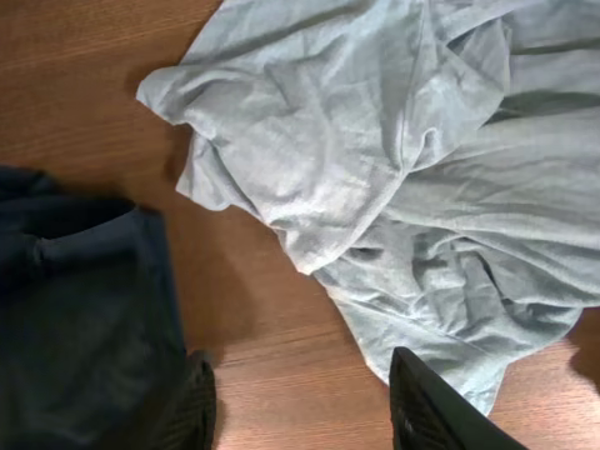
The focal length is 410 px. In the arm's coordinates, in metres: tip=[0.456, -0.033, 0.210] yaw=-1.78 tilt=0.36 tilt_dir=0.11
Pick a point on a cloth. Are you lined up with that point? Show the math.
Cloth: at (455, 141)
Spot straight below the gripper: (336, 241)
Error right in the image ≈ 0.082 m
Error up in the image ≈ 0.072 m
Image right, in the arm's axes = (cos(yaw), sin(yaw)) = (cos(-1.78), sin(-1.78)) = (-0.208, -0.978)
Image up, in the arm's axes = (-sin(yaw), cos(yaw)) = (0.978, -0.208)
Move = error right × image right + error up × image up = 0.082 × (-0.208, -0.978) + 0.072 × (0.978, -0.208) = (0.053, -0.095) m
Goal = tip + move = (0.456, -0.033) + (0.053, -0.095) = (0.509, -0.128) m
Length of the move = √(0.053² + (-0.095)²) = 0.109 m
Lined up (within 0.02 m)? 0.109 ≥ 0.02, so no
